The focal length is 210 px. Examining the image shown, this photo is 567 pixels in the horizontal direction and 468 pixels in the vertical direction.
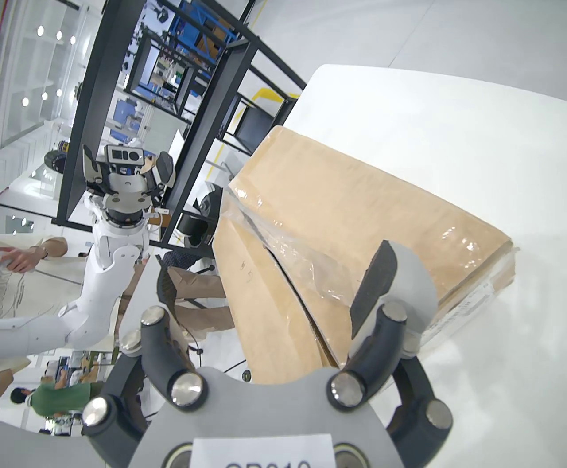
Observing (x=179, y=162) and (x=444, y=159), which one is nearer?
(x=444, y=159)

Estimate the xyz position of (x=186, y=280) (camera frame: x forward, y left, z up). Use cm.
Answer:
(95.3, 39.9, -22.7)

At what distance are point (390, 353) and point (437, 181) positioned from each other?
0.304m

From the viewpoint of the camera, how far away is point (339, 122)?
45.5cm

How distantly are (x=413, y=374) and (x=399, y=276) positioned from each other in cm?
3.4

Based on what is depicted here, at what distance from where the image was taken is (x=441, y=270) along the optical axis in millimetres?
124

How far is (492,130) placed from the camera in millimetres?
240

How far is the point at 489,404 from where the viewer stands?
0.608 feet

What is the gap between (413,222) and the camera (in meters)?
0.145

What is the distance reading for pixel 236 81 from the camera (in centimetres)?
63.4

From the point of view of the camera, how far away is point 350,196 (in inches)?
7.48

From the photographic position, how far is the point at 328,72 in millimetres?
532

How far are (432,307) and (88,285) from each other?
2.017 ft

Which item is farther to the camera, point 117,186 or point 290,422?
point 117,186

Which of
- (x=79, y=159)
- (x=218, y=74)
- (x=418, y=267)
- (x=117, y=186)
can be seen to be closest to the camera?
(x=418, y=267)

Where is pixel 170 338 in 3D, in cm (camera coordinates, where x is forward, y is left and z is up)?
(7.0, 3.5, -3.6)

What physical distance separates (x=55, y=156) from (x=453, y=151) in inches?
82.01

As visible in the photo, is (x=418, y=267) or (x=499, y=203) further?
(x=499, y=203)

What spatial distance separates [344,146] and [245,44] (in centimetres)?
50.5

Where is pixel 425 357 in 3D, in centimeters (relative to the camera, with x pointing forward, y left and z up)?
(24.0, -17.7, -15.0)

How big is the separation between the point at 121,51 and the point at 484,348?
1.040 m

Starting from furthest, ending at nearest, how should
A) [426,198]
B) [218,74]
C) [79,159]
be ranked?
[218,74] > [79,159] > [426,198]

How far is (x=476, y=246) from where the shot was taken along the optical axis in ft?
0.375
